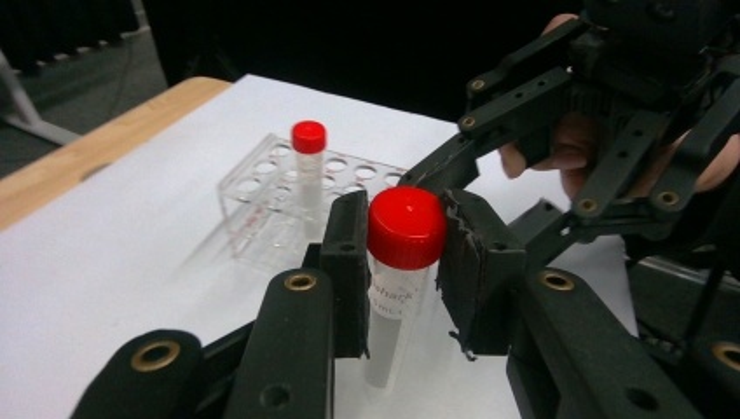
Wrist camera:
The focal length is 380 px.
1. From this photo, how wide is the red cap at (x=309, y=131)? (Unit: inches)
0.8
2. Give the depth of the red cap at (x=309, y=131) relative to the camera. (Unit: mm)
222
